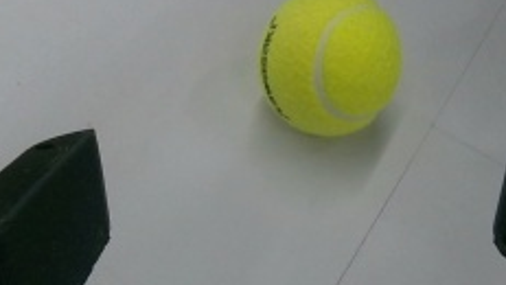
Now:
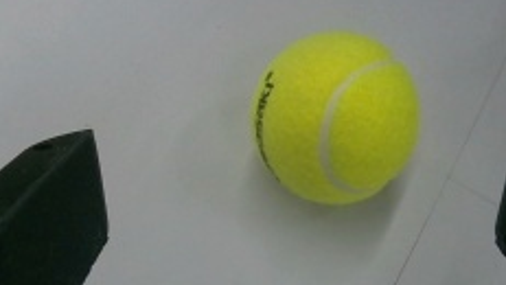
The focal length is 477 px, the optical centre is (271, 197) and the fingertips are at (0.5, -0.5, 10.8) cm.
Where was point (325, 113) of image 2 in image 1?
[319, 42]
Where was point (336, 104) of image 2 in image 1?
[328, 35]
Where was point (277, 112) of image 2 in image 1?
[278, 46]
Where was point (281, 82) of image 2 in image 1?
[283, 21]
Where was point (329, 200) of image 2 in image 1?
[324, 131]
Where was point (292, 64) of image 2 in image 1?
[292, 7]
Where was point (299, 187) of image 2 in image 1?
[297, 114]
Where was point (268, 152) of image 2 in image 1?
[271, 83]
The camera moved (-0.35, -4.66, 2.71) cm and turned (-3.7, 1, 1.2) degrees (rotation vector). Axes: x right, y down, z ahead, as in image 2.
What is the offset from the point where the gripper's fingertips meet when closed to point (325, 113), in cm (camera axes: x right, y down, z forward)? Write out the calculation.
Match in image 1: (319, 42)
Lens distortion: small
Corrected for the turn = (319, 42) rotated by (3.7, -1, -1.2) degrees = (308, 7)
Disparity in y = 7 - 113 = -106 px
Pixels from centre = 7 - 197 = -190 px
Depth = (focal length · move down - pixels from centre · move ahead) / disparity = (477 · (-4.66) - (-190) · 2.71) / (-106) = (-2222.82 - (-514.9)) / (-106) = -1707.92 / (-106) = 16.1 cm
Right of the camera = (x - centre x) · depth / focal length = (325 - 271) · 16.1 / 477 = 1.8 cm
Down from the camera = (y - centre y) · depth / focal length = (113 - 197) · 16.1 / 477 = -2.8 cm
From the fingertips = (right, down, depth) - fingertips = (1.8, -2.8, 16.1) - (0.5, -0.5, 10.8) = (1.3, -2.3, 5.3) cm
Is that point where the fingertips would close? no
